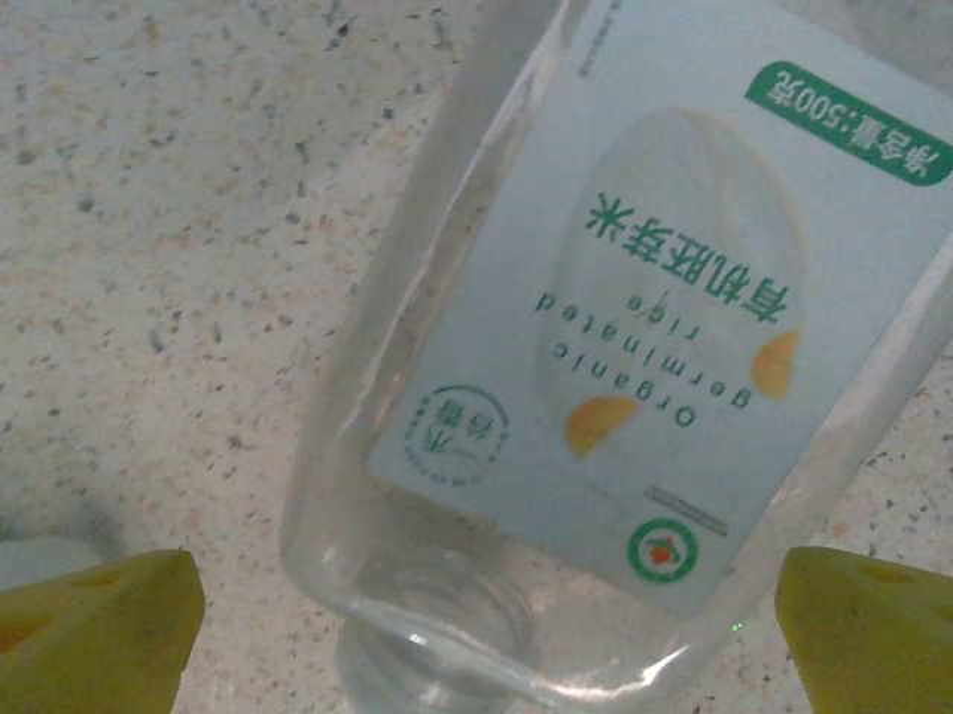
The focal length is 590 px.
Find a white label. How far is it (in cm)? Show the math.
Pixel: (690, 267)
Edges: (496, 202), (852, 376)
Apparent size = sqrt((852 - 496)^2 + (376 - 202)^2) = 396 px
Real size ≈ 5.9 cm
Depth = focal length * real size / apparent size = 590 * 5.9 / 396 = 8.8 cm
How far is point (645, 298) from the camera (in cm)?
8.7
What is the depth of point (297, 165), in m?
0.135
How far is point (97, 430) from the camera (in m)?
0.150
